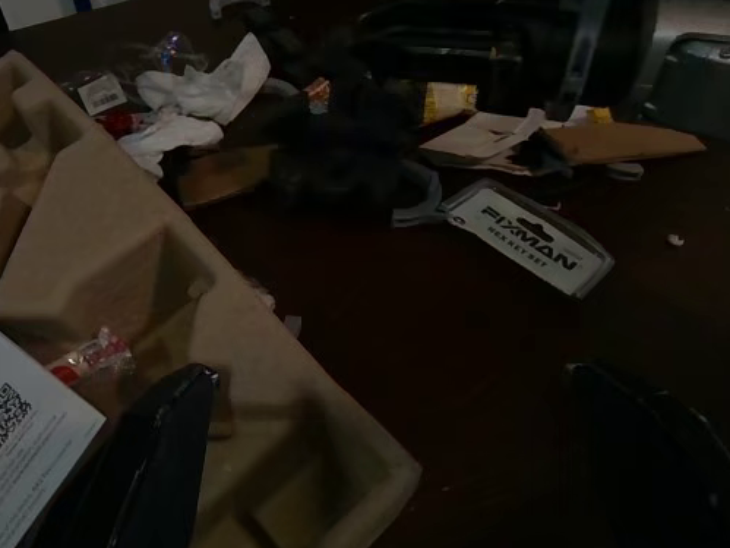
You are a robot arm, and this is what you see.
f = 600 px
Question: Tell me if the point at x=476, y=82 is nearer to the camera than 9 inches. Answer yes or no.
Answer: no

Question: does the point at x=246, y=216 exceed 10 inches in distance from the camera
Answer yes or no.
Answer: yes

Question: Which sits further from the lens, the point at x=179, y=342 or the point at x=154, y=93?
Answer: the point at x=154, y=93

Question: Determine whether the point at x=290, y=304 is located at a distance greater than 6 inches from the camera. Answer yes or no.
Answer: yes

